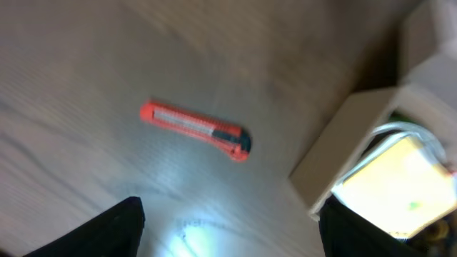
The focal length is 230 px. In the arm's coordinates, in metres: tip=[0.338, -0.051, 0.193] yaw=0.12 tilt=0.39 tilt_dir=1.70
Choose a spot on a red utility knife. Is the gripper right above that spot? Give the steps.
Red utility knife: pixel (226, 135)
Spot straight below the gripper: (230, 146)
Error right in the picture ≈ -0.006 m
Error up in the picture ≈ 0.014 m
Picture right, in the arm's axes = (cos(yaw), sin(yaw)) = (cos(0.12), sin(0.12)) = (0.993, 0.120)
Picture up, in the arm's axes = (-sin(yaw), cos(yaw)) = (-0.120, 0.993)
Move = error right * picture right + error up * picture up = -0.006 * (0.993, 0.120) + 0.014 * (-0.120, 0.993) = (-0.008, 0.013) m
New position = tip + move = (0.338, -0.051) + (-0.008, 0.013) = (0.330, -0.038) m
Length of the move = sqrt((-0.008)^2 + 0.013^2) = 0.015 m
Lined up (within 0.02 m)? 0.015 < 0.02, so yes
